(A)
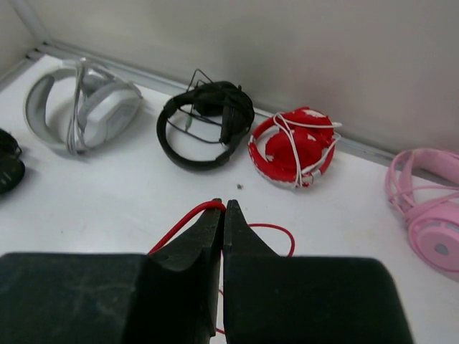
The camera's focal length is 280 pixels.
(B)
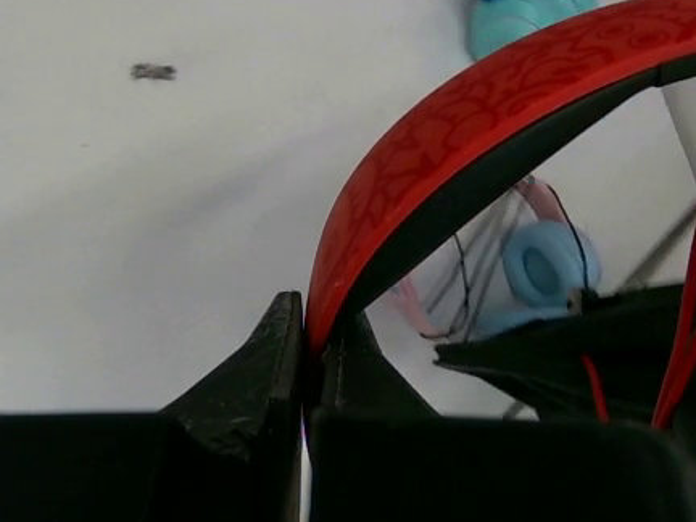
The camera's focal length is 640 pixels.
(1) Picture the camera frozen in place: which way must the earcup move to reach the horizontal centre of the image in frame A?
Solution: Left.
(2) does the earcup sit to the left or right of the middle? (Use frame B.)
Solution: Right.
